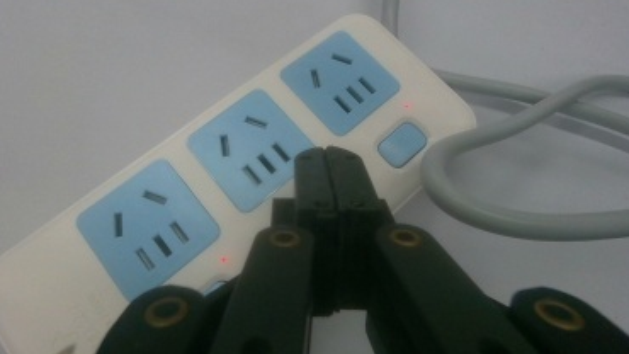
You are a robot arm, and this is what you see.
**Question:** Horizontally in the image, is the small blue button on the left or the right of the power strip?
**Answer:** Right.

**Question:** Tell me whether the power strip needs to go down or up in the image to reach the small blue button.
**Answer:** Up.

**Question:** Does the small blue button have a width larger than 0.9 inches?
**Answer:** No.

